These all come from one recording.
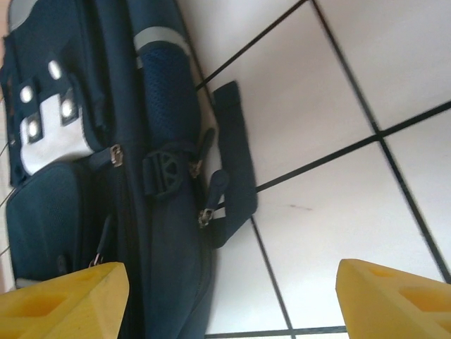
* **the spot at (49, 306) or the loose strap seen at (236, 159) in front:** The spot at (49, 306)
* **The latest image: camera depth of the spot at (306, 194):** 18 cm
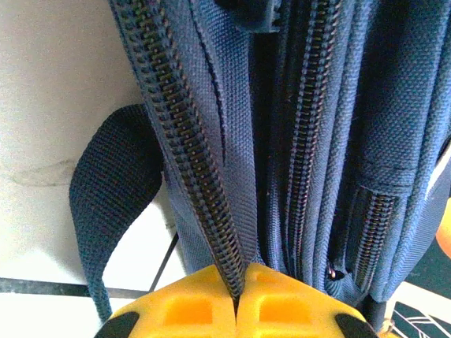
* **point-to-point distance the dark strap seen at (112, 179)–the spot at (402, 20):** 8 cm
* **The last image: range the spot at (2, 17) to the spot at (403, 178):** 11 cm
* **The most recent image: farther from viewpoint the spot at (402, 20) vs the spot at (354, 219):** The spot at (354, 219)
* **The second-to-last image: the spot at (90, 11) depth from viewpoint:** 22 cm
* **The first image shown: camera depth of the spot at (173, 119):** 19 cm
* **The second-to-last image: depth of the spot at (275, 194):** 19 cm
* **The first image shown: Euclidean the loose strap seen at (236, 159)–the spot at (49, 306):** 16 cm
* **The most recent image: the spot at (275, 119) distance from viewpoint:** 8 cm
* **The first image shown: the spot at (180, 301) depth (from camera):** 20 cm
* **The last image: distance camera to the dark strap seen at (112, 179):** 8 cm
